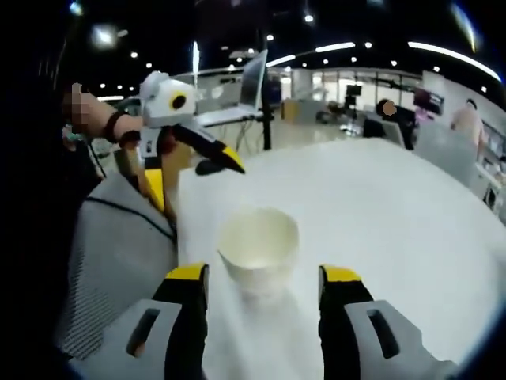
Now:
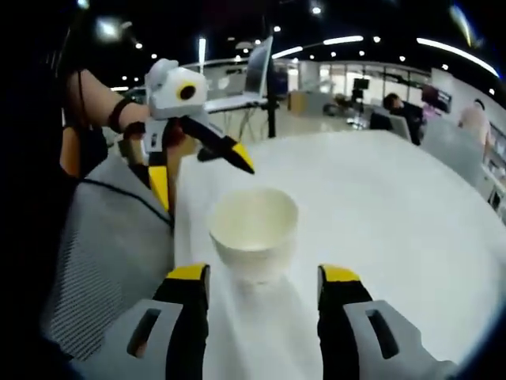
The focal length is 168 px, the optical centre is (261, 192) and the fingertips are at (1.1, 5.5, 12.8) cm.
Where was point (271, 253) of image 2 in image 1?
[274, 270]
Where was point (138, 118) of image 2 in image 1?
[133, 127]
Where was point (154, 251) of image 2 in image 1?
[158, 265]
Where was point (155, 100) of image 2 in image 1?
[149, 109]
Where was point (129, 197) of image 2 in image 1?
[131, 214]
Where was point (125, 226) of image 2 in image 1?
[129, 243]
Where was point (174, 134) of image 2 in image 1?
[167, 143]
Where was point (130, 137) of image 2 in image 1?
[126, 145]
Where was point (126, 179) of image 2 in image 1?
[127, 195]
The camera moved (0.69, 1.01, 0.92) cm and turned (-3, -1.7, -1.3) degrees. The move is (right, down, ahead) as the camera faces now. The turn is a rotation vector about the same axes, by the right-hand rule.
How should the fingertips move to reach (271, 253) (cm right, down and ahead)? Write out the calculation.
Same point in image 1: (274, 270)
Lens distortion: small
Corrected for the turn = (274, 270) rotated by (3, 1.7, 1.3) degrees = (277, 260)
Disparity in y = 260 - 253 = 7 px, too small to triangulate
Estimated depth ~ 12.5 cm
Right of the camera ~ 0.8 cm
Down from the camera ~ 4.7 cm
From the fingertips = (right, down, depth) - fingertips = (0.8, 4.7, 12.5) - (1.1, 5.5, 12.8) = (-0.3, -0.8, -0.3) cm
Between the fingers? yes
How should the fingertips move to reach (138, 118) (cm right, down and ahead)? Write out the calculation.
Same point in image 1: (133, 127)
Lens distortion: too large to triangulate
Estimated depth ~ 18.1 cm
Right of the camera ~ -18.1 cm
Down from the camera ~ -11.0 cm
From the fingertips = (right, down, depth) - fingertips = (-18.1, -11.0, 18.1) - (1.1, 5.5, 12.8) = (-19.2, -16.5, 5.3) cm
Between the fingers? no
